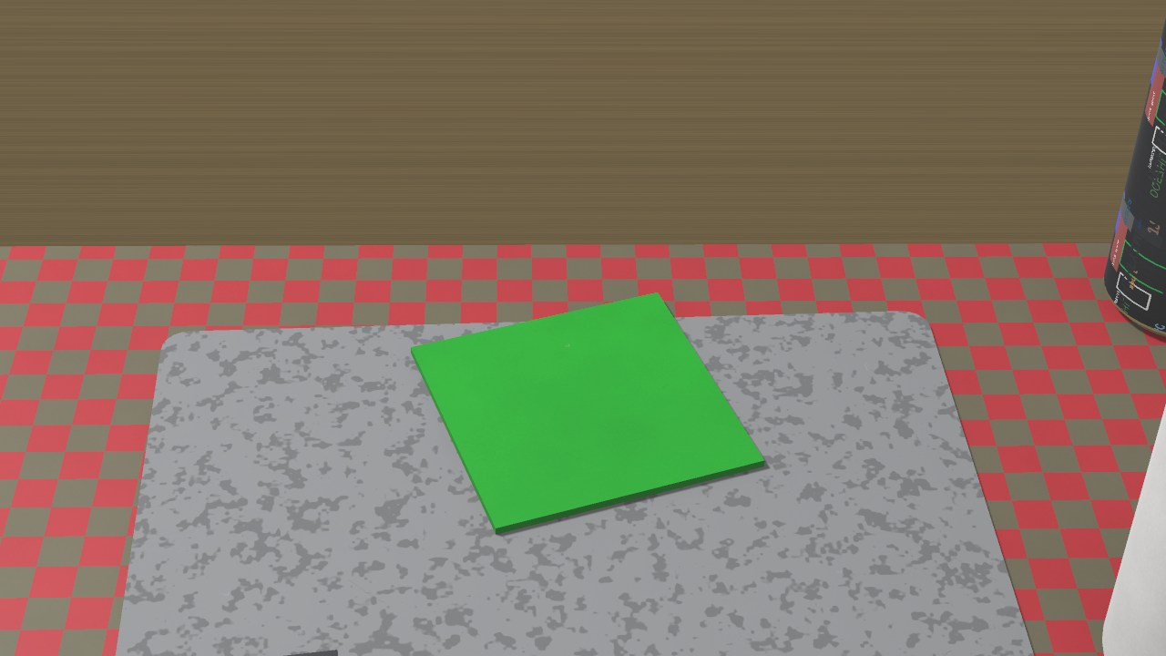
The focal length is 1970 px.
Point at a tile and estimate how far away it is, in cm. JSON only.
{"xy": [582, 412], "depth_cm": 63.2}
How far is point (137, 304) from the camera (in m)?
0.675
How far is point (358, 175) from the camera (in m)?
1.122
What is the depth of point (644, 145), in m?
1.115
